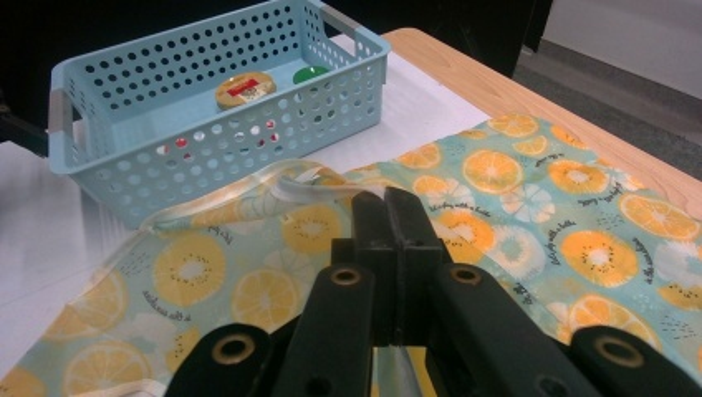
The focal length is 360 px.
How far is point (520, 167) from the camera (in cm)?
32.1
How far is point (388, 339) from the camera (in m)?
0.08
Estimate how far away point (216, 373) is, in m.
0.05
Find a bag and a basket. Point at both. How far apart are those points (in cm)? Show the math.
Bag: pixel (514, 205), depth ≈ 29.6 cm
Basket: pixel (207, 141), depth ≈ 29.4 cm
Difference in the image plane ≈ 25.7 cm
Depth difference = 29.6 - 29.4 = 0.2 cm
Distance = √(difference in the image plane² + depth difference²) = √(25.7² + 0.2²) = 25.7 cm
